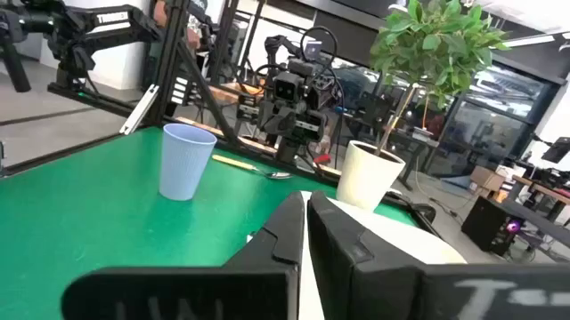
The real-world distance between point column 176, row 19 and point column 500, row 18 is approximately 494.3 cm.
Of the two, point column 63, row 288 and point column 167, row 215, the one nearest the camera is point column 63, row 288.
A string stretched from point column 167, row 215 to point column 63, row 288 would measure 15.7 cm.
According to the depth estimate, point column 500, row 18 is 399.1 cm from the camera.
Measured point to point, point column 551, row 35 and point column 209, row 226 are 535.9 cm apart.
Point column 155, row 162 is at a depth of 55.1 cm.
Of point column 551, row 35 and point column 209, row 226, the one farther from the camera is point column 551, row 35.
